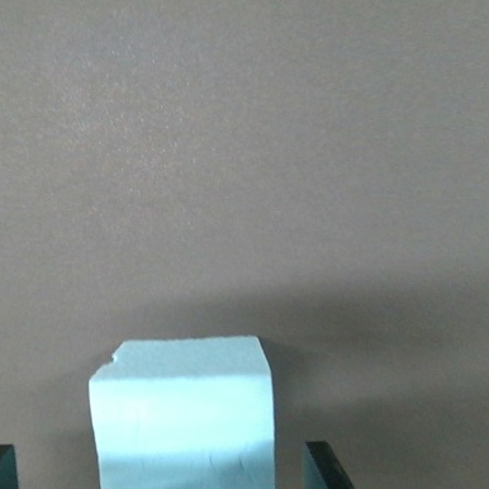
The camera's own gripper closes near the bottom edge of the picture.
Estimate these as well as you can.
Q1. Self-check: in my camera frame, up or down to aim at the light blue block near (181, 409)?
A1. Up, toward the light blue block near (181, 409).

